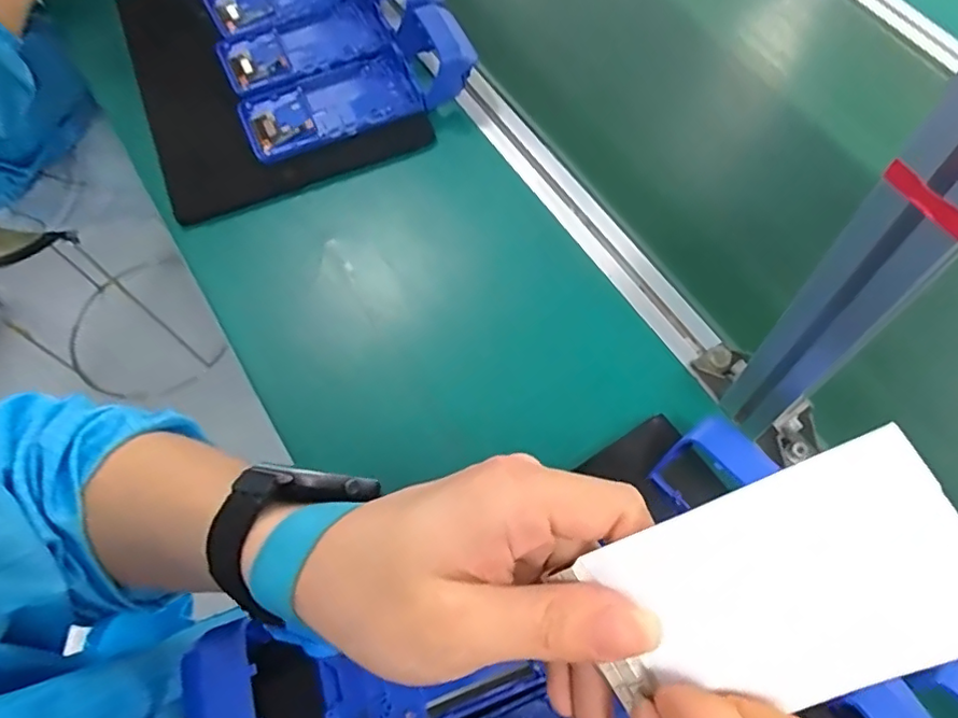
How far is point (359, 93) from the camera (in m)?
0.548
